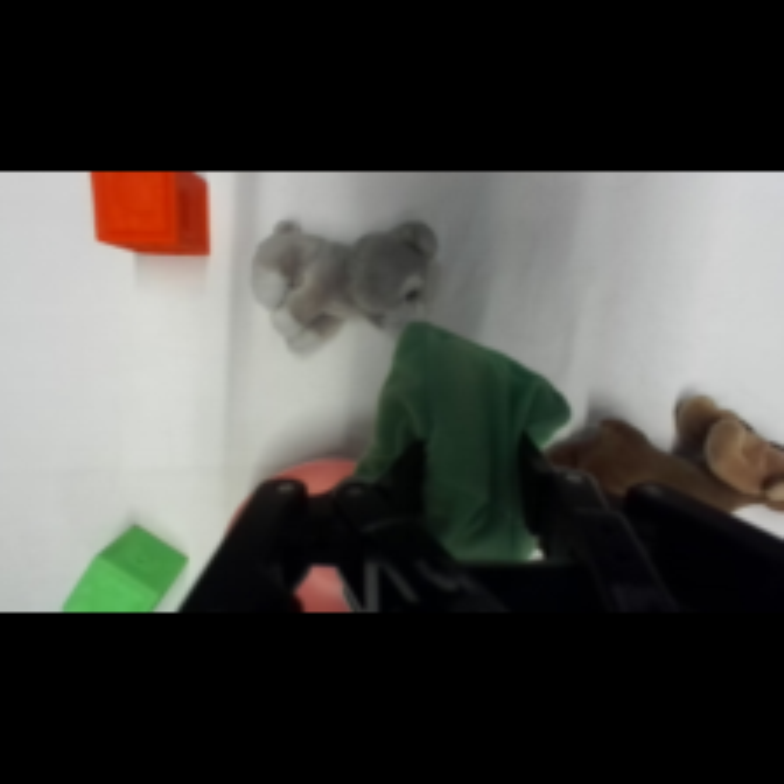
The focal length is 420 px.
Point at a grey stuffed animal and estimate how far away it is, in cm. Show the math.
Location: (313, 285)
Edge pixels: (253, 287), (428, 287)
Size in the image = 428 - 253 = 175 px
Actual size ≈ 11.4 cm
Depth = focal length · actual size / size in the image = 420 · 11.4 / 175 = 27.4 cm
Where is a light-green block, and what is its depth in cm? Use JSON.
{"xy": [134, 572], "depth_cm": 32.9}
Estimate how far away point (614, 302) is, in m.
0.333
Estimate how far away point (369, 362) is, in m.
0.343
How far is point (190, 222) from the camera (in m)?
0.293
